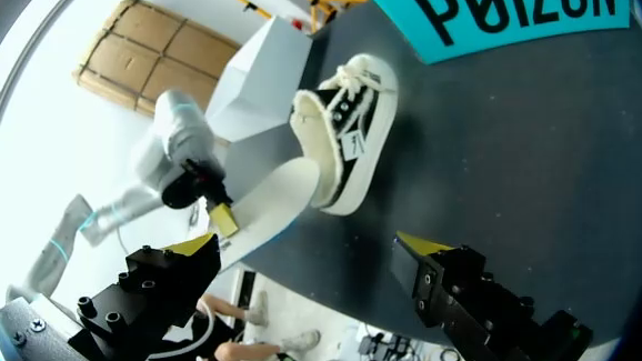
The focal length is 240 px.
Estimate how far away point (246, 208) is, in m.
0.30
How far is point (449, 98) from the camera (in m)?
0.26
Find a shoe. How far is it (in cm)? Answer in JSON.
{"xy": [340, 120], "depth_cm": 28.8}
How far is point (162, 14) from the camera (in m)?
1.33
